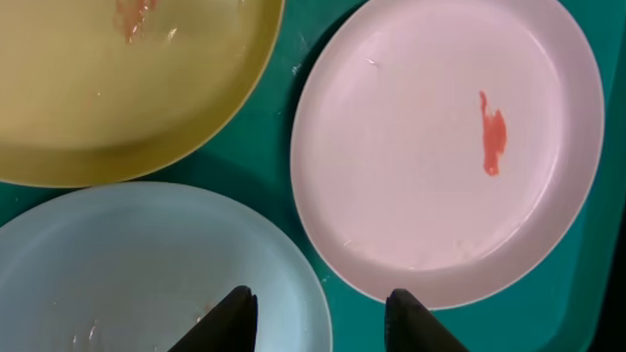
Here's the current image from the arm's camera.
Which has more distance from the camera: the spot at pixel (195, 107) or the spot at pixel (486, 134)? spot at pixel (486, 134)
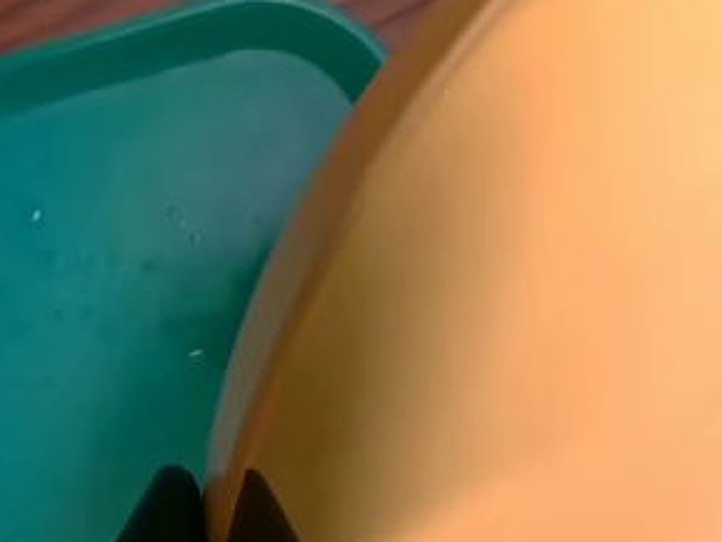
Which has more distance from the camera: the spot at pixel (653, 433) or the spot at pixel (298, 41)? spot at pixel (298, 41)
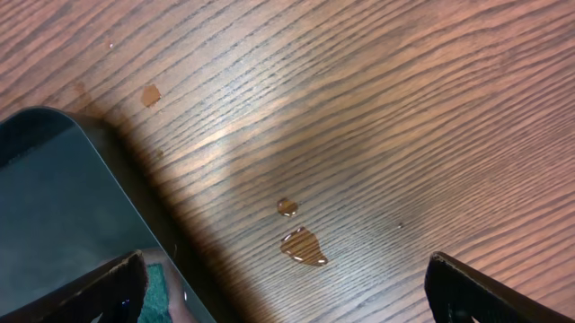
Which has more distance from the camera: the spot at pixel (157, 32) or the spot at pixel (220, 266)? spot at pixel (220, 266)
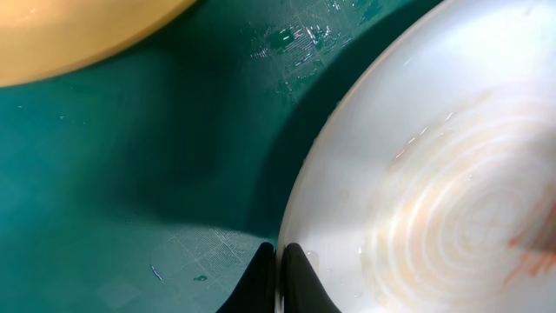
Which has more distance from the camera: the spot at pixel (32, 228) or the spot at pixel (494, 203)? spot at pixel (494, 203)
